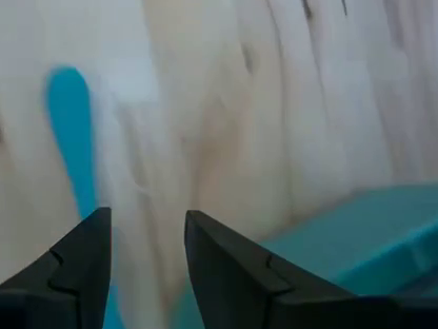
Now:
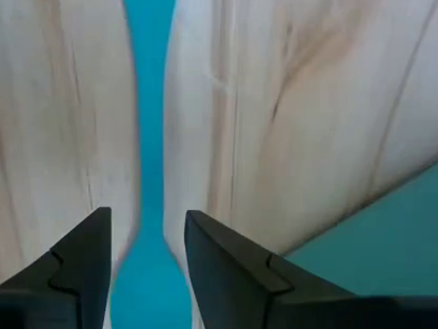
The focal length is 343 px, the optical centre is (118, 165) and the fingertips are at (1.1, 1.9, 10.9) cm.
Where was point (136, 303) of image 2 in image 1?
out of view
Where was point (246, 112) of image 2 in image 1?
[170, 206]
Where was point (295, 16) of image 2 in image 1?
[185, 132]
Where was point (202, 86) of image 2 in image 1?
[128, 192]
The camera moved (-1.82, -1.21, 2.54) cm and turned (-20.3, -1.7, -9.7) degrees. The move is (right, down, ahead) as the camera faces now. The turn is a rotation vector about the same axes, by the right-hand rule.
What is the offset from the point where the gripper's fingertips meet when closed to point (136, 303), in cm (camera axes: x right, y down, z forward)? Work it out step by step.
In image 1: out of view, so can't triangulate
Estimated depth ~ 15.5 cm
Right of the camera = (x - centre x) * depth / focal length = (136 - 118) * 15.5 / 343 = 0.8 cm
Down from the camera = (y - centre y) * depth / focal length = (303 - 165) * 15.5 / 343 = 6.2 cm
From the fingertips = (right, down, depth) - fingertips = (0.8, 6.2, 15.5) - (1.1, 1.9, 10.9) = (-0.3, 4.3, 4.6) cm
If I closed now, would that point be between the fingertips? no
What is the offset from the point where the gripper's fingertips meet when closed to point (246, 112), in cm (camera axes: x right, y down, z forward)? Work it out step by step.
In image 1: (170, 206)
Lens distortion: small
Without the rotation = (170, 206) rotated by (20.3, 1.7, 9.7) degrees = (184, 93)
Disparity in x = 184 - 246 = -62 px
Pixels from centre = 184 - 118 = 66 px
Depth = (focal length * move right - pixels from centre * move ahead) / disparity = (343 * (-1.82) - 66 * 2.54) / (-62) = (-624.26 - 167.64) / (-62) = -791.9 / (-62) = 12.8 cm
Right of the camera = (x - centre x) * depth / focal length = (246 - 118) * 12.8 / 343 = 4.8 cm
Down from the camera = (y - centre y) * depth / focal length = (112 - 165) * 12.8 / 343 = -2.0 cm
From the fingertips = (right, down, depth) - fingertips = (4.8, -2.0, 12.8) - (1.1, 1.9, 10.9) = (3.7, -3.9, 1.9) cm
If I closed now, would that point be between the fingertips? no
